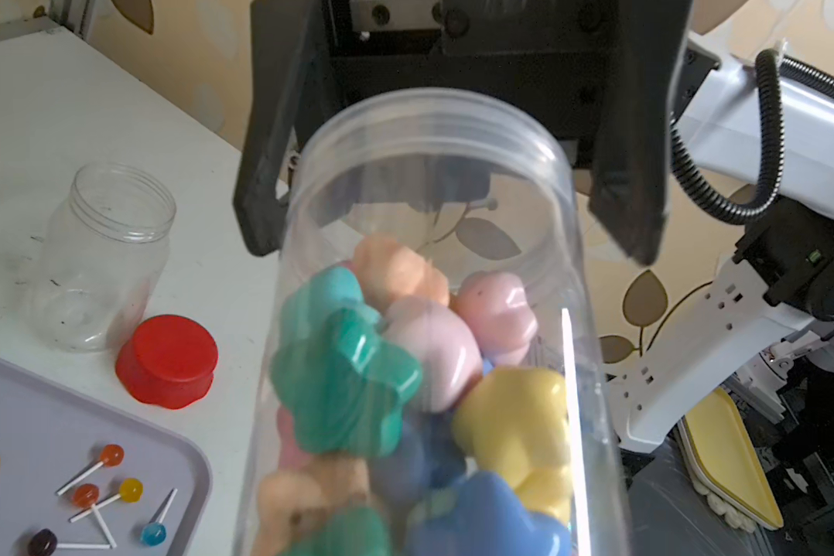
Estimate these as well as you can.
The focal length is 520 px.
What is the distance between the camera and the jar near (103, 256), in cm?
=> roughly 34.8 centimeters
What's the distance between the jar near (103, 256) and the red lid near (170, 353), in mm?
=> roughly 94 millimeters
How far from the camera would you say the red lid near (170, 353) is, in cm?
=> roughly 41.4 centimeters
